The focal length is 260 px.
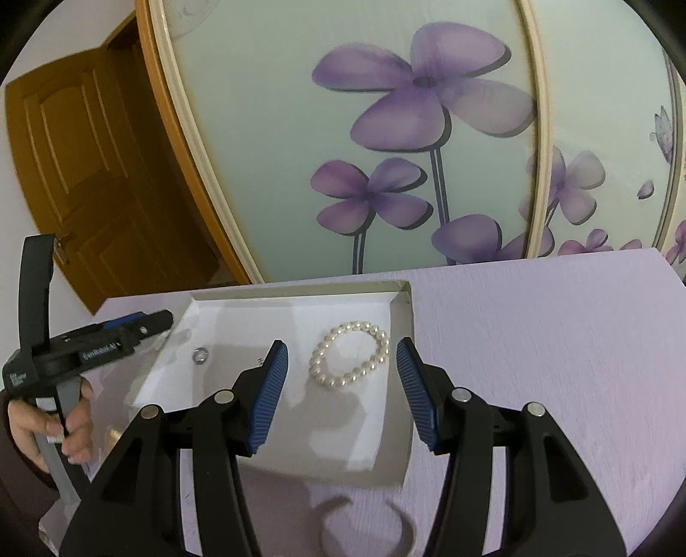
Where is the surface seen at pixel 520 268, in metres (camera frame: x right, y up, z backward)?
(0.209, 0.013, -0.261)

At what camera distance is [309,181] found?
1.917ft

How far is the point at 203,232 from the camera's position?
6.154ft

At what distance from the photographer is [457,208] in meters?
0.576

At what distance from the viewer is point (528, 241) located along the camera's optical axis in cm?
58.9

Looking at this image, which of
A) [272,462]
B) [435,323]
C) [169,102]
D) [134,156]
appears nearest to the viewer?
[272,462]

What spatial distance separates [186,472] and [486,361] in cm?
28.6

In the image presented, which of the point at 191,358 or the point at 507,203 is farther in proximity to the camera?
the point at 507,203

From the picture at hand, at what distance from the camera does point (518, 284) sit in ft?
0.799

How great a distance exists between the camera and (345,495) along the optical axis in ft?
0.452

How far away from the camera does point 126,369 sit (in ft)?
0.897

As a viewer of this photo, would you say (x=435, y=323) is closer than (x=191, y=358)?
Yes

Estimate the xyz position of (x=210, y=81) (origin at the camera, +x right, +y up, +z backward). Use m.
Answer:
(-0.303, 0.452, -0.421)

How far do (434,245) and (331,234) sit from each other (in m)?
0.268

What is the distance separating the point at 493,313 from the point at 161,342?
415 mm

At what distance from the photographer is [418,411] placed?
0.081 metres

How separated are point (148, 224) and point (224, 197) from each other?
109.8 centimetres

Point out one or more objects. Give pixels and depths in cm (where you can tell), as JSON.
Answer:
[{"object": "flowered panel", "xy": [386, 107], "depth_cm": 45.0}, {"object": "pale lilac desk", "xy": [535, 342], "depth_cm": 18.8}, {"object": "brown panelled wooden door", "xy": [86, 171]}]
